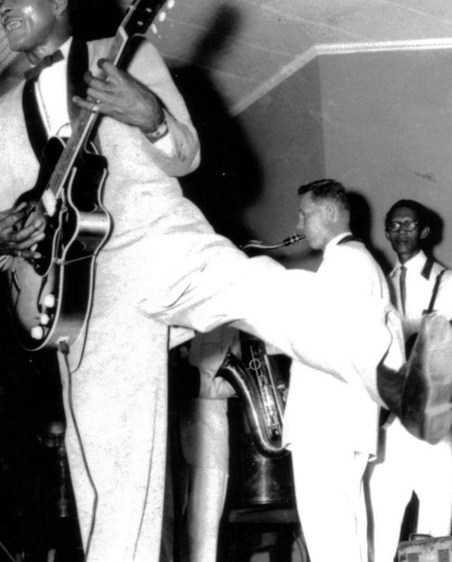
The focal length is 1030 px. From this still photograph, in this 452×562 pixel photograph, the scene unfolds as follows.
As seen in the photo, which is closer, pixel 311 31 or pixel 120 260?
pixel 120 260

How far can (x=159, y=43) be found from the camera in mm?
6556

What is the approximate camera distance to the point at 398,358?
2.63 metres

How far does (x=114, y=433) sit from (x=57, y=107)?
1.07 meters

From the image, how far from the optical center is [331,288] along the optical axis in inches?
105

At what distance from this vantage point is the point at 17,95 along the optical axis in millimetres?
3308

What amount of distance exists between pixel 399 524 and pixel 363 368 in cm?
240

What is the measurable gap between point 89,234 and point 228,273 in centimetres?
42

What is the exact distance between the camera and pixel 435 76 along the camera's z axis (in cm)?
595

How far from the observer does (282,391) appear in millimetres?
4755

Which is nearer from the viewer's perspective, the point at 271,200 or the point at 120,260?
the point at 120,260

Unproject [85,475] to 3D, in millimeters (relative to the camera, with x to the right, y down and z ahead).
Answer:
(-390, 540, 2857)

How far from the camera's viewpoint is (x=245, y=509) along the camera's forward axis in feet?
15.9

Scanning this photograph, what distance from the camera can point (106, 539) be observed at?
9.07 feet

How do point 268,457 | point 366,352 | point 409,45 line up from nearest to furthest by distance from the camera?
1. point 366,352
2. point 268,457
3. point 409,45

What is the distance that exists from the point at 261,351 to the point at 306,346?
2.15m

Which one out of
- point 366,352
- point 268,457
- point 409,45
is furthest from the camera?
point 409,45

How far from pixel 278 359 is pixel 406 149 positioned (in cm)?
182

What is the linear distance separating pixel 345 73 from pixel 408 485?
2.73 meters

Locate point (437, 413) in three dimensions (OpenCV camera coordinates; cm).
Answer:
(50, 31, 245)

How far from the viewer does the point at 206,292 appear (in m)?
2.83

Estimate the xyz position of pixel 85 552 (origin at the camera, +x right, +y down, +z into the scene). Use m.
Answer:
(-0.38, 0.74, 2.80)
